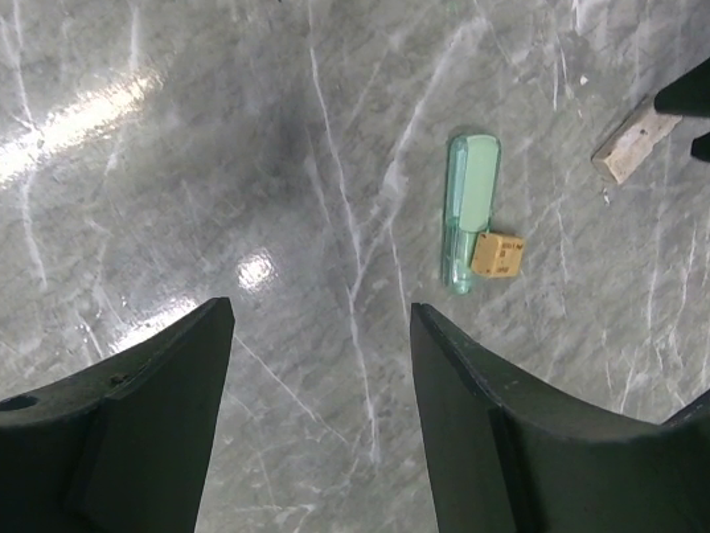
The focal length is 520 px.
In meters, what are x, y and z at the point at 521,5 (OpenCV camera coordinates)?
(0.085, -0.132, 0.259)

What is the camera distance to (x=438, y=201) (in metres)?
0.275

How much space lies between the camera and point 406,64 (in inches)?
9.83

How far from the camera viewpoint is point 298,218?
0.835 ft

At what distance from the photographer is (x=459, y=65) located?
258 millimetres

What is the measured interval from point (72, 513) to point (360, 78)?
0.220m

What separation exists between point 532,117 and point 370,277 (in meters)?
0.123

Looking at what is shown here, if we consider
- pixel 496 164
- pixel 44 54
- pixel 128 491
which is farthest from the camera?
pixel 496 164

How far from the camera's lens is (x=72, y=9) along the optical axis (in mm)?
201

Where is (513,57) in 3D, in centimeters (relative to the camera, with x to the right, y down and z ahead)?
(8.2, -10.8, 26.6)

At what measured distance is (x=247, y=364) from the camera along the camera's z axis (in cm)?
26.8

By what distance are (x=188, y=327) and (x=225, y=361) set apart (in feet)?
0.093

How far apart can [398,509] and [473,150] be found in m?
0.223

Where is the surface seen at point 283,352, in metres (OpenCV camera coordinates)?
(-0.037, 0.045, 0.272)

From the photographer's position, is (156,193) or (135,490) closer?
(135,490)

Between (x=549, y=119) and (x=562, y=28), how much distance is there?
0.047 meters

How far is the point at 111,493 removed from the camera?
73 mm

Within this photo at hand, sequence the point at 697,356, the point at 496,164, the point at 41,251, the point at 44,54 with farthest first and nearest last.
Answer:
the point at 697,356
the point at 496,164
the point at 41,251
the point at 44,54

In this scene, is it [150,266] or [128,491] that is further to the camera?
[150,266]

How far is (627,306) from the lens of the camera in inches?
13.31

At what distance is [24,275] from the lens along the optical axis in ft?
0.732

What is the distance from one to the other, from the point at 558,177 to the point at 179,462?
0.259m

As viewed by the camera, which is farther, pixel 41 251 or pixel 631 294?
pixel 631 294
